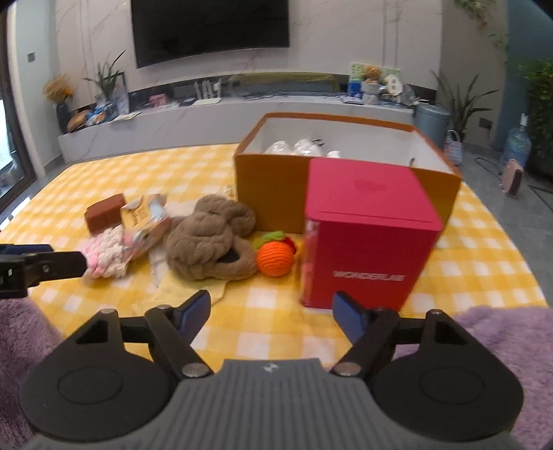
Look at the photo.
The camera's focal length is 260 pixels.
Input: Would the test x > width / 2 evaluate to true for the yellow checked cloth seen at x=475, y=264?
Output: yes
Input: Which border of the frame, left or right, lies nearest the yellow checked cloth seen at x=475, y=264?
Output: right
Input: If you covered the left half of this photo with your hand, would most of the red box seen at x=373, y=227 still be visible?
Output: yes
